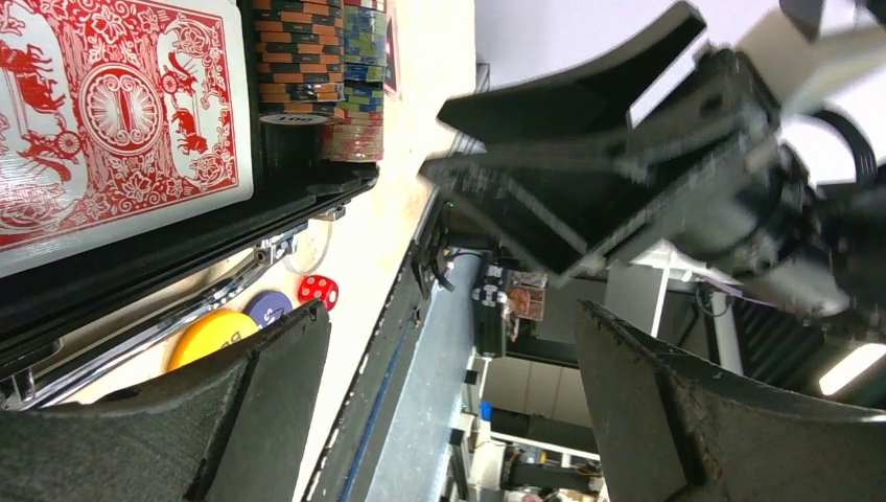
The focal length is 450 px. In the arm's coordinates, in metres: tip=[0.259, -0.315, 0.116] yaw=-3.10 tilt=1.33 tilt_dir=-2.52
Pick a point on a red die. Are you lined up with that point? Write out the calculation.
Red die: at (318, 287)
Where the gripper would land if it went straight down: (189, 275)
Gap right in the picture ≈ 0.083 m
Gap up in the picture ≈ -0.036 m
Picture right, in the arm's axes = (cos(yaw), sin(yaw)) = (cos(-3.10), sin(-3.10)) = (-0.999, -0.042)
Picture up, in the arm's axes = (-sin(yaw), cos(yaw)) = (0.042, -0.999)
Move = gap right * picture right + gap up * picture up = 0.083 * (-0.999, -0.042) + (-0.036) * (0.042, -0.999) = (-0.084, 0.032) m
Goal = tip + move = (0.259, -0.315) + (-0.084, 0.032) = (0.175, -0.283) m
Length of the move = sqrt((-0.084)^2 + 0.032^2) = 0.090 m
Lined up (within 0.02 m)? 0.090 >= 0.02, so no
